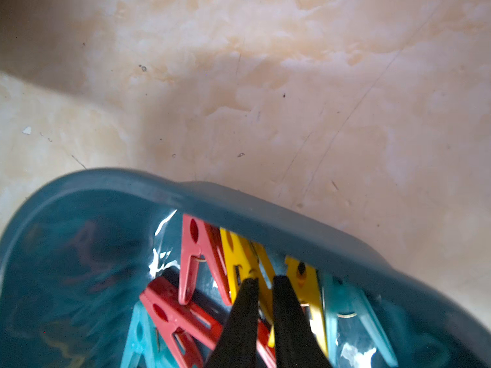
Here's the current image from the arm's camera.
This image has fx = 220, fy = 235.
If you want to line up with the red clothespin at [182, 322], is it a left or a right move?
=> Left, I think.
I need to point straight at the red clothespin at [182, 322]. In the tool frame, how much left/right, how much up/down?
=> It's 4.8 cm left and 3.4 cm down in the gripper's frame.
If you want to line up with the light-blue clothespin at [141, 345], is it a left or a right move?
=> Left, I think.
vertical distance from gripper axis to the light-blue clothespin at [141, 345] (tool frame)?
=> Moving 5.4 cm down aligns it.
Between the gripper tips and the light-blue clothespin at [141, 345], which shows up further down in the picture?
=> The light-blue clothespin at [141, 345] is further down in the picture.
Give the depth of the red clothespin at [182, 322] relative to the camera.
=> Looks like 11.9 cm.
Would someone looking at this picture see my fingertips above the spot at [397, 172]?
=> No.
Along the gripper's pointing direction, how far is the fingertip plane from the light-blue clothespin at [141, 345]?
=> 0.9 cm.
